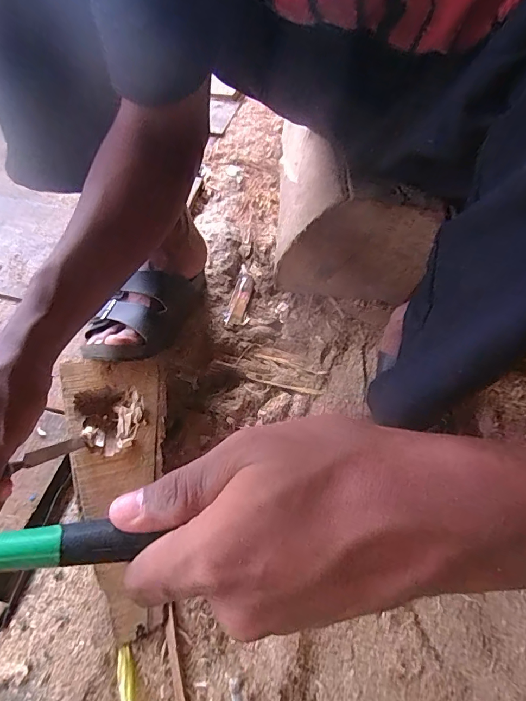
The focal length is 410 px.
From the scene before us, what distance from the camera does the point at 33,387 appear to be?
0.27 metres

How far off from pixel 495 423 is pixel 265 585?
494 millimetres

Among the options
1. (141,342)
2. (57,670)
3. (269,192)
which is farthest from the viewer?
(269,192)

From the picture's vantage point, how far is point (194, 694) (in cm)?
33.0

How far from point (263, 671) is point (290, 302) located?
0.46 m

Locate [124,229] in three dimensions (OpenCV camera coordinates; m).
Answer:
(-0.112, -0.097, 0.324)

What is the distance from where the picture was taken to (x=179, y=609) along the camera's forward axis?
36.3cm

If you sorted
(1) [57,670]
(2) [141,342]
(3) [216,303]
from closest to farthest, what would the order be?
(1) [57,670]
(2) [141,342]
(3) [216,303]

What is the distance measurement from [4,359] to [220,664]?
0.32 m

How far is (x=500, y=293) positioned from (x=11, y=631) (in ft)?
1.54

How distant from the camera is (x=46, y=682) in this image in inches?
12.46

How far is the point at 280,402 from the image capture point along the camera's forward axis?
525mm

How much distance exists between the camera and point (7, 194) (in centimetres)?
71.0

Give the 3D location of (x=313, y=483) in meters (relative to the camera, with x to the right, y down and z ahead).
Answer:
(0.017, 0.044, 0.135)

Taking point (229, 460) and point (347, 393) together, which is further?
point (347, 393)

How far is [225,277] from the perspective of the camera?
0.63 m

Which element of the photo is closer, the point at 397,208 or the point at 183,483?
the point at 183,483

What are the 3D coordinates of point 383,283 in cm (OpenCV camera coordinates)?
(16.9, -9.3, 59.0)

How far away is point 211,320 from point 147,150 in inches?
10.64

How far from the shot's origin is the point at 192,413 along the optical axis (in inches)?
19.53

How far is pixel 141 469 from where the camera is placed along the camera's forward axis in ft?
1.34

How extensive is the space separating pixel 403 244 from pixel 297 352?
194mm

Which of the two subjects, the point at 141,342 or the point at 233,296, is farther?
the point at 233,296
